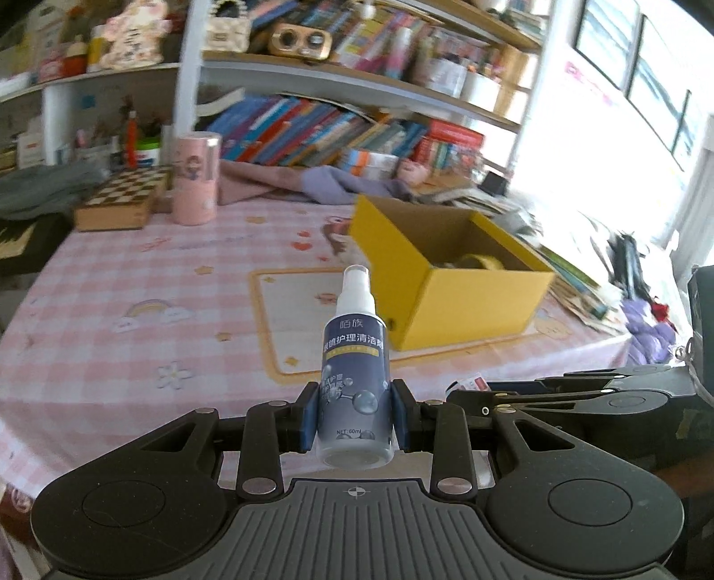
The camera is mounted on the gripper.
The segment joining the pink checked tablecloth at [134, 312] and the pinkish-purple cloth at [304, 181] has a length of 19.4 in.
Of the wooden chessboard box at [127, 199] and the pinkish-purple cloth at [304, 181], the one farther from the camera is the pinkish-purple cloth.
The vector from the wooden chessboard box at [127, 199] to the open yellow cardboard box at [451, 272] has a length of 22.4 in.
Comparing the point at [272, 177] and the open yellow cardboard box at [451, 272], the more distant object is the point at [272, 177].
